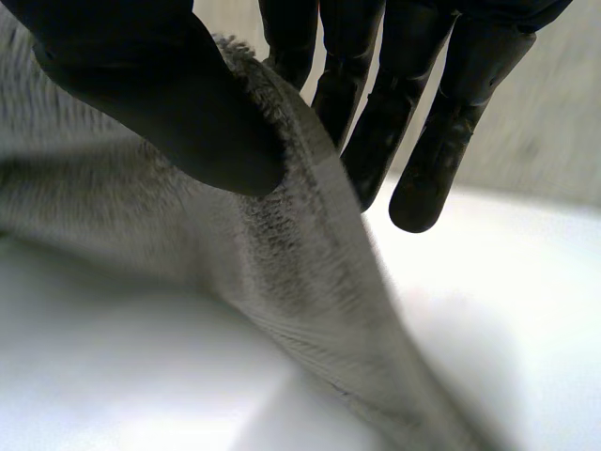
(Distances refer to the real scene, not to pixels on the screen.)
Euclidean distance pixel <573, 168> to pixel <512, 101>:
12cm
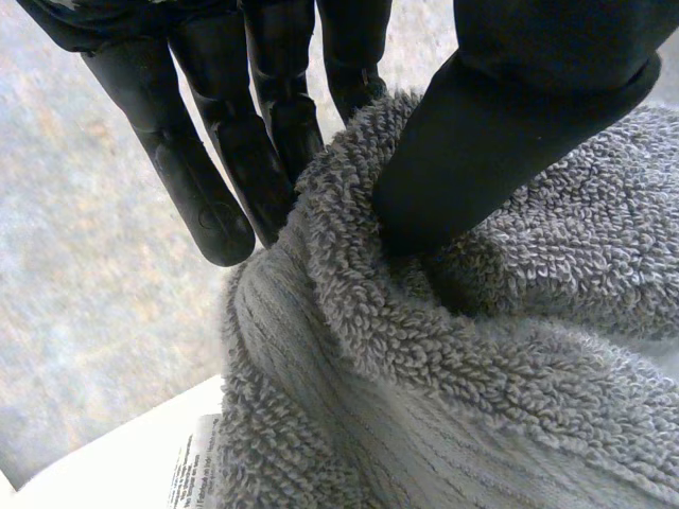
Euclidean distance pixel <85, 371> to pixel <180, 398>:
14cm
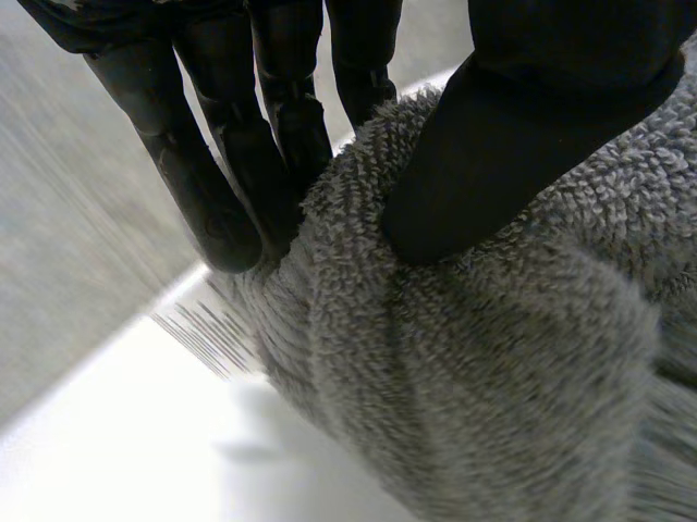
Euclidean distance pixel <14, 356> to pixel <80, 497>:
21cm
